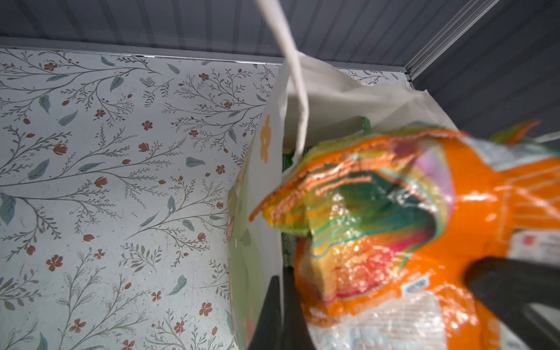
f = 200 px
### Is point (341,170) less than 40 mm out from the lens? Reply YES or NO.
NO

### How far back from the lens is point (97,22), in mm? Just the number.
356

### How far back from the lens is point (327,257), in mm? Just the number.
68

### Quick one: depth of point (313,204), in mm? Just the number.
69

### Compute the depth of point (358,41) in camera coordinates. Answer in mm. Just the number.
534

